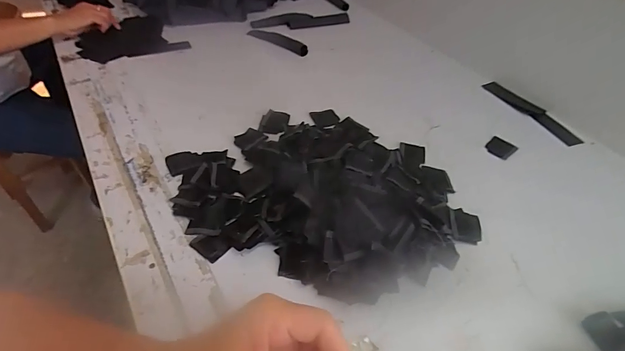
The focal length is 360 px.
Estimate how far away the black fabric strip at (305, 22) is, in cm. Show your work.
Endpoints: (249, 22), (349, 22)
True span ≈ 29.3 cm
Apparent span = 349 - 249 = 100 px
Depth = focal length · true span / apparent span = 360 · 29.3 / 100 = 105.5 cm
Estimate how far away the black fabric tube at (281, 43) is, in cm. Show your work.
Endpoints: (251, 30), (307, 52)
True span ≈ 16.0 cm
Apparent span = √((307 - 251)² + (52 - 30)²) = 60 px
Depth = focal length · true span / apparent span = 360 · 16.0 / 60 = 96.0 cm
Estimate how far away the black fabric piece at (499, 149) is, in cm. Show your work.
Endpoints: (487, 142), (512, 154)
True span ≈ 5.3 cm
Apparent span = √((512 - 487)² + (154 - 142)²) = 28 px
Depth = focal length · true span / apparent span = 360 · 5.3 / 28 = 68.1 cm
